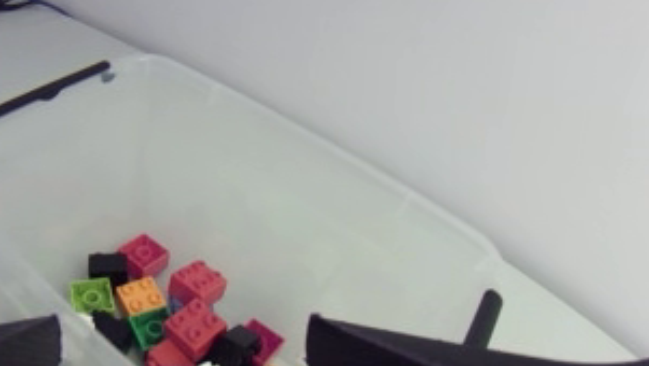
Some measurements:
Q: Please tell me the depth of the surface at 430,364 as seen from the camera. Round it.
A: 0.07 meters
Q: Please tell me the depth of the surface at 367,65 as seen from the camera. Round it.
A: 0.56 meters
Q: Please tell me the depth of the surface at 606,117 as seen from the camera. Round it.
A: 0.45 meters
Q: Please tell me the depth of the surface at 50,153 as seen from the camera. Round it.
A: 0.28 meters
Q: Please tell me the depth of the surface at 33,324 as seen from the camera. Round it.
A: 0.08 meters
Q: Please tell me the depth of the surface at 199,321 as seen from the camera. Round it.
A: 0.32 meters
